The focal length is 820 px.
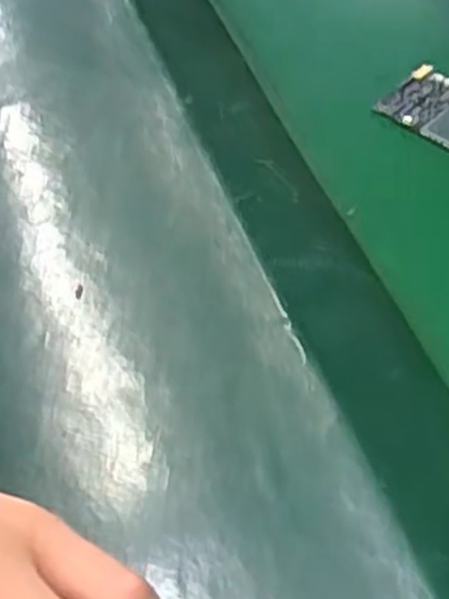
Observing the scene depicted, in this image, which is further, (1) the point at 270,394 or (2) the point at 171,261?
(2) the point at 171,261

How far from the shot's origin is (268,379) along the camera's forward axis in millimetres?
293

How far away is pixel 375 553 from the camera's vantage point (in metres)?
0.241

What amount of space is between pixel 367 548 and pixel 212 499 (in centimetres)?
5.4

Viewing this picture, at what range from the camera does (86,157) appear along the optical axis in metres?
0.402

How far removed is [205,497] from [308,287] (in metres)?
0.093

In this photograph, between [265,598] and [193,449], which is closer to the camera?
[265,598]

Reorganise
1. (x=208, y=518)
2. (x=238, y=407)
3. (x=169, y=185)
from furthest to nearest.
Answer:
(x=169, y=185) → (x=238, y=407) → (x=208, y=518)

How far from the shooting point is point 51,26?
44.5 centimetres

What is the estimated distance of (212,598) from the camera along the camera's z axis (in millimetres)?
248

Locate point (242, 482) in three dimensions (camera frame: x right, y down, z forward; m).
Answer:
(0.006, 0.061, 0.271)

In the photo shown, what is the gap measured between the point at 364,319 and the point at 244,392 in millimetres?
54

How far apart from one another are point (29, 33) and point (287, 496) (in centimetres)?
30.4

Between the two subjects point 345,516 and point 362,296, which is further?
point 362,296

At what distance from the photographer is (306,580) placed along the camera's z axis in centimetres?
24.3

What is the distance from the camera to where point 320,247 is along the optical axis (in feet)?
1.089

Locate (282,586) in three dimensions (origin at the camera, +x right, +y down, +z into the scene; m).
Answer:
(0.017, 0.086, 0.244)

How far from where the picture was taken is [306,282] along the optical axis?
0.319 meters

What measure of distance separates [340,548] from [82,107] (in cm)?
26.2

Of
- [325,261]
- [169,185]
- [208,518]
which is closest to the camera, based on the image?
[208,518]

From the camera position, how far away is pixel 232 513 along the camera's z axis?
0.864ft

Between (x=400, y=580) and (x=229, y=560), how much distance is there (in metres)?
0.053

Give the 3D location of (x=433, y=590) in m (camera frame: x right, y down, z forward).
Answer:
(0.061, 0.084, 0.233)
